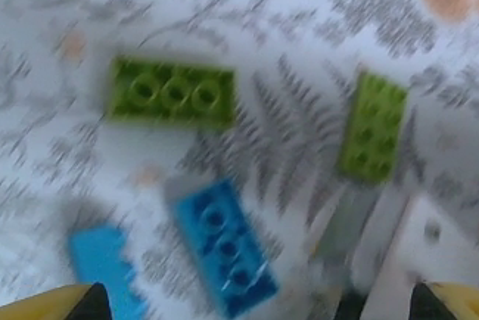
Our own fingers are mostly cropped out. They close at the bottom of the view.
- the green brick @ [370, 143] forward distance from tips along the gripper's axis (millimeters): 225
- sideways alignment to the green brick @ [370, 143] (millimeters): right by 69
